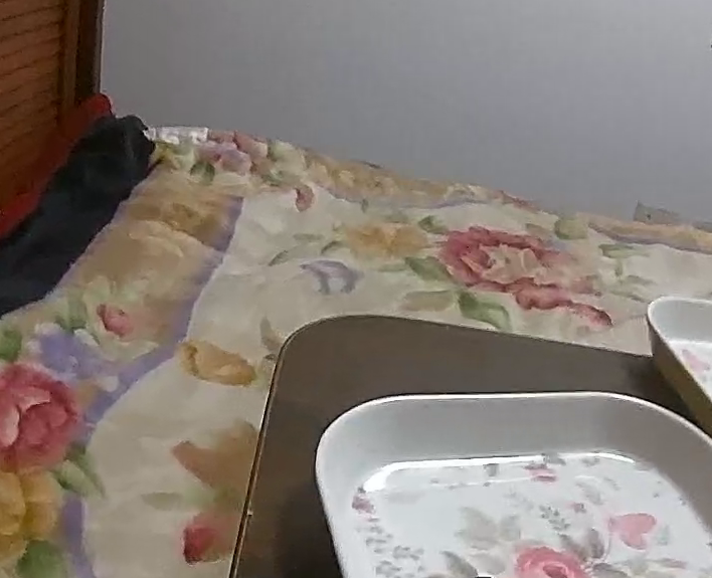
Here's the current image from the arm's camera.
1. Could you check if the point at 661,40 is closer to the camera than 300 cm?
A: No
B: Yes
B
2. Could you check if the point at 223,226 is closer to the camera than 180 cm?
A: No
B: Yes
B
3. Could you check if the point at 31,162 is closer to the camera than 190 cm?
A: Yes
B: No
A
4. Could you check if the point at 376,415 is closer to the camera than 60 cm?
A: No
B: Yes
B
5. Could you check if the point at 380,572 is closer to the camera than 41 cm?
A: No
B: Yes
B
